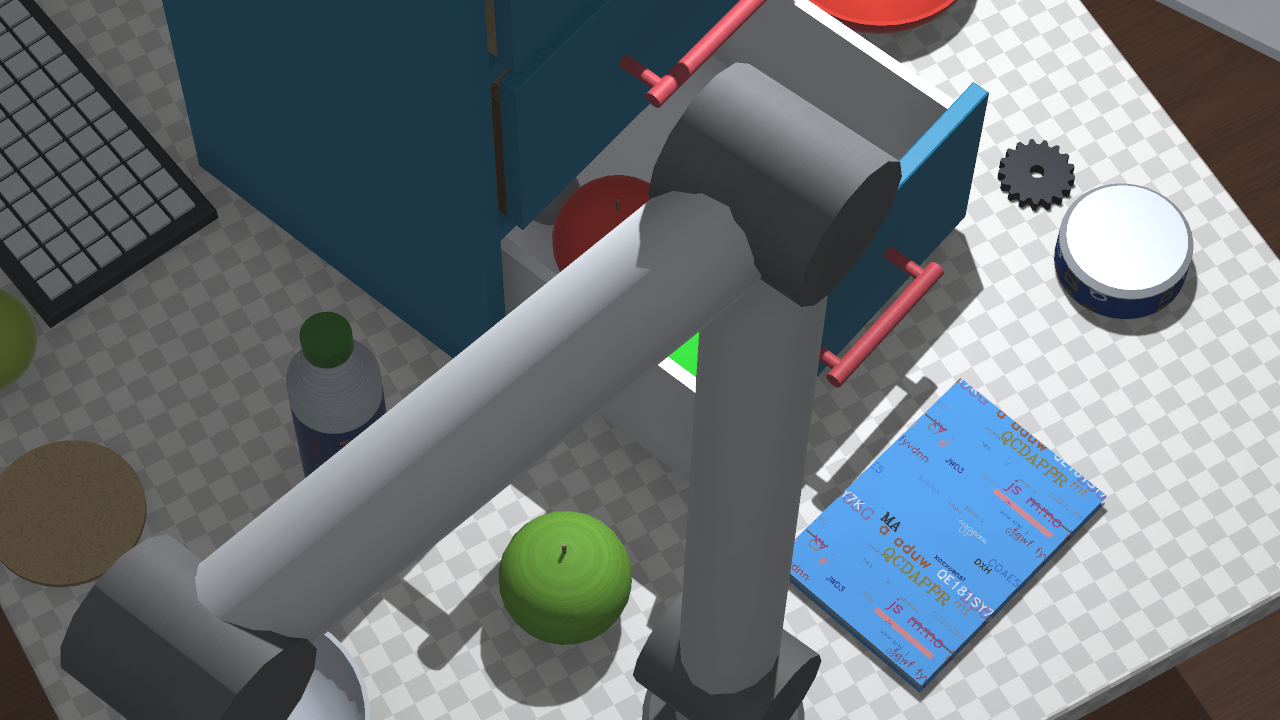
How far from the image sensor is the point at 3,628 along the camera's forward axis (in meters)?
2.803

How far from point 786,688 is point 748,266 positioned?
48.4 cm

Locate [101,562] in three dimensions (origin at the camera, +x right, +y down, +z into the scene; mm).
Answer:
(-327, 123, 1868)

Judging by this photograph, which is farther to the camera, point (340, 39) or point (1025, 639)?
point (1025, 639)

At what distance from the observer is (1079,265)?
1935 mm

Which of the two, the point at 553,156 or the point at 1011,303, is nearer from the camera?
the point at 553,156

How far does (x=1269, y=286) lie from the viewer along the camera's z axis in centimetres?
197.0

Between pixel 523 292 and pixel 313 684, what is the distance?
0.870ft

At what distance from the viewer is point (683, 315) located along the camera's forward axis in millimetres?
1264

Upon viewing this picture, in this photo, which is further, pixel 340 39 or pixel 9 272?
pixel 9 272

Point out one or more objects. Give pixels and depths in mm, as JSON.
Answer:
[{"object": "coaster", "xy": [68, 513], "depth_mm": 1883}, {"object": "gear", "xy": [1031, 186], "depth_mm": 1994}]

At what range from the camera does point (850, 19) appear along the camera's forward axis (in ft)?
6.613

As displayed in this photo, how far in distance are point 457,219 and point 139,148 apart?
31.7 centimetres

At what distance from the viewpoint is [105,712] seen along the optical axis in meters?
1.826

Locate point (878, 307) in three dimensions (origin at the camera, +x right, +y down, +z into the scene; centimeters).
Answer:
(15.0, -3.3, 193.6)

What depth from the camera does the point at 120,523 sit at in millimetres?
1880

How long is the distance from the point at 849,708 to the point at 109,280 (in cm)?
54.3

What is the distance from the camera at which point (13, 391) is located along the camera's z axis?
1.928 meters
